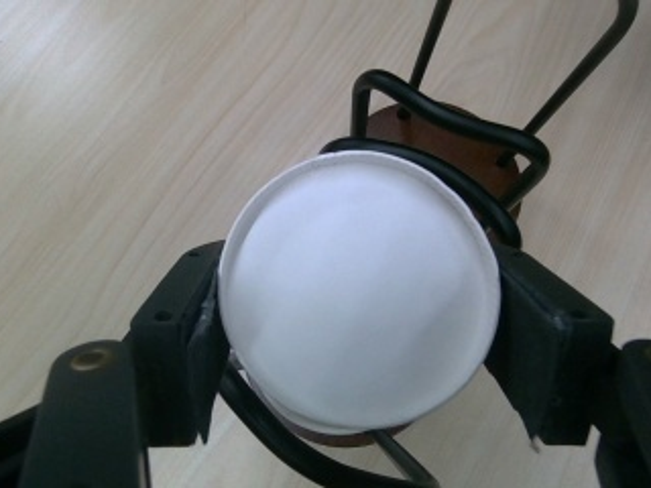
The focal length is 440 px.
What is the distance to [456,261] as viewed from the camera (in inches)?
3.28

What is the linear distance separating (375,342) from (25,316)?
0.784 ft

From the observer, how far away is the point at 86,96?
282mm

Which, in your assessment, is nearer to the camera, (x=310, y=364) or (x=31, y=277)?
(x=310, y=364)

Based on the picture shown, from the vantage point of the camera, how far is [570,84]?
19.4cm

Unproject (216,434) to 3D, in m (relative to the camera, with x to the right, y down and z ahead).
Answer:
(-0.056, 0.098, 0.224)

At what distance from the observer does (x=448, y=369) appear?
80 mm

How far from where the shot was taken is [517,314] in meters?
0.082

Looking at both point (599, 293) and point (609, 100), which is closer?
point (599, 293)

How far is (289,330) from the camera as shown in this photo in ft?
0.266

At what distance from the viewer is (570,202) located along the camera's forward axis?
26.6cm

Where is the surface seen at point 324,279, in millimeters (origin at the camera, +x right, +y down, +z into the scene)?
(0, 7, 82)

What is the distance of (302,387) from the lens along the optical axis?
0.260 ft

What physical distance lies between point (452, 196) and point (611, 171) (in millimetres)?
244

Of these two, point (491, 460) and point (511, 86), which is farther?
point (511, 86)

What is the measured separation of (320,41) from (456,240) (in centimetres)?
25.6

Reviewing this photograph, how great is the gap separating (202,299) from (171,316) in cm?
1.0
